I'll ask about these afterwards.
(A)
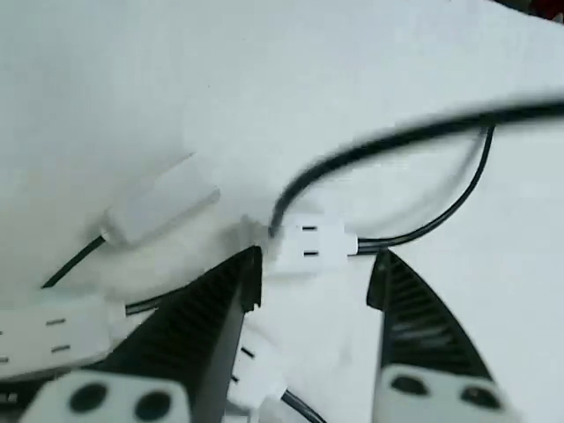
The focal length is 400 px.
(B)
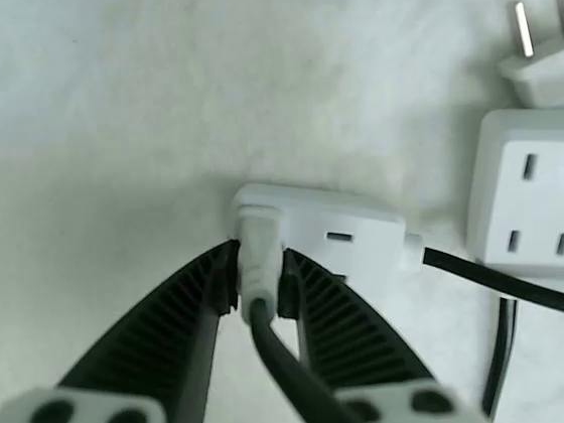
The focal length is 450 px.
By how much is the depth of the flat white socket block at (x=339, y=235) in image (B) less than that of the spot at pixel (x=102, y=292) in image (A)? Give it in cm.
3.7 cm
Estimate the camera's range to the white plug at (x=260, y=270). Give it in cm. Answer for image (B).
About 12.2 cm
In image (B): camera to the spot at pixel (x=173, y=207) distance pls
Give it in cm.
About 14.2 cm
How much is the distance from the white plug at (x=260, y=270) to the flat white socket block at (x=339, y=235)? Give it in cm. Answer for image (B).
About 3.2 cm
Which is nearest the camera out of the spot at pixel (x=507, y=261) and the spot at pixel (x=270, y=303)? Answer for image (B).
The spot at pixel (x=270, y=303)
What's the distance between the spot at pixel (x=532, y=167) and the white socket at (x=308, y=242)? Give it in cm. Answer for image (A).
About 15.3 cm
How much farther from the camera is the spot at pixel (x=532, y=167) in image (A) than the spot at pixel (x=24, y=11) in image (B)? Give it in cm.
11.7 cm
